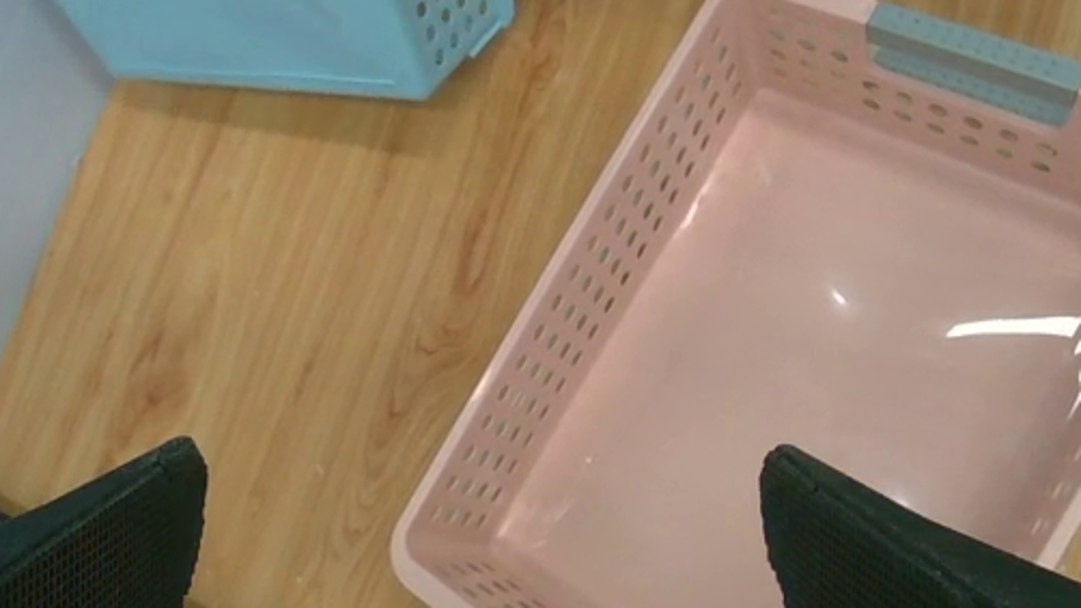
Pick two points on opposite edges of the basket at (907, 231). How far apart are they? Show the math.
Real size: about 21.0 cm
Edge pixels: (572, 229), (1074, 531)
Size in pixels = sqrt((1074 - 572)^2 + (531 - 229)^2) = 586 px
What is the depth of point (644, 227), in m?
0.43
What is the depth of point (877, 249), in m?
0.42
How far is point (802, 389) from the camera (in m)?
0.43
